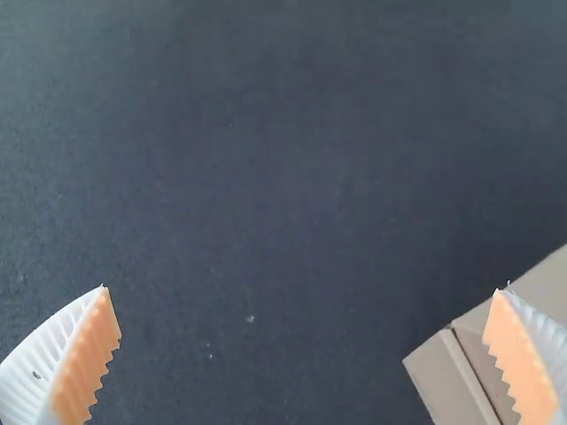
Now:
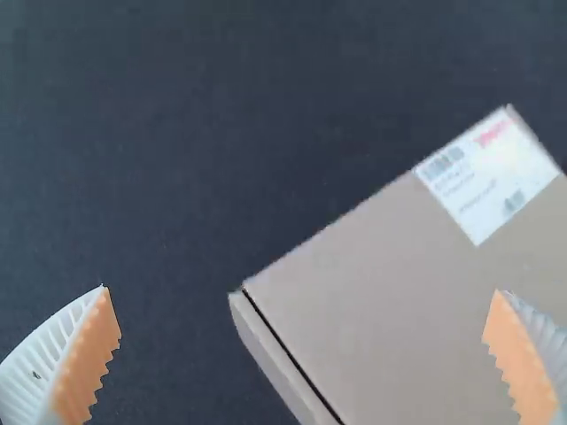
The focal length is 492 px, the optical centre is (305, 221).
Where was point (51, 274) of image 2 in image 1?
[220, 290]
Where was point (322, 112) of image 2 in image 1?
[482, 169]
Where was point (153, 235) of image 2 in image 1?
[331, 265]
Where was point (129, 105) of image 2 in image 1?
[306, 134]
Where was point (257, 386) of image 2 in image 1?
[412, 408]
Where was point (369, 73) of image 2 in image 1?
[519, 137]
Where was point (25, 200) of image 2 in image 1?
[191, 212]
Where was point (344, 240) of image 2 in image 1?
[527, 297]
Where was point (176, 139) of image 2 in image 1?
[355, 176]
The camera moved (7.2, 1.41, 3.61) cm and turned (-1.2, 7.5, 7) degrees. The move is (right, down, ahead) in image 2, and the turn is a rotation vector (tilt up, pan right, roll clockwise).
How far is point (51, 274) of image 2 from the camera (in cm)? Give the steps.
Match in image 1: (220, 290)
Lens distortion: too large to triangulate
Depth ≈ 27.3 cm
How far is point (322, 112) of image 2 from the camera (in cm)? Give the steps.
Match in image 1: (482, 169)
Lens distortion: too large to triangulate
Depth ≈ 33.5 cm
